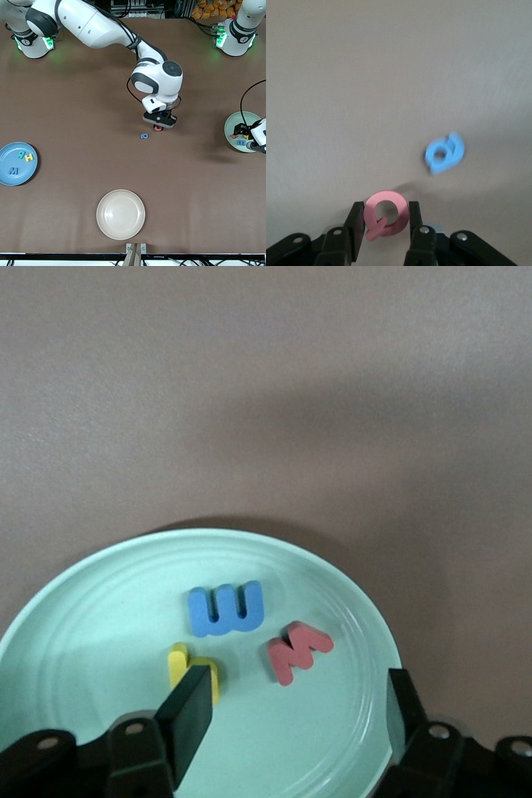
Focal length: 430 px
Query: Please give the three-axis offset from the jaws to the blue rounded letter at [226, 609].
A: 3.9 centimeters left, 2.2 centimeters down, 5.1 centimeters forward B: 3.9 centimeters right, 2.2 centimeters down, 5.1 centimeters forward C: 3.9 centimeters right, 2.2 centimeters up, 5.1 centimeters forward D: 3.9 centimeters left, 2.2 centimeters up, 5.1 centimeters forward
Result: D: 3.9 centimeters left, 2.2 centimeters up, 5.1 centimeters forward
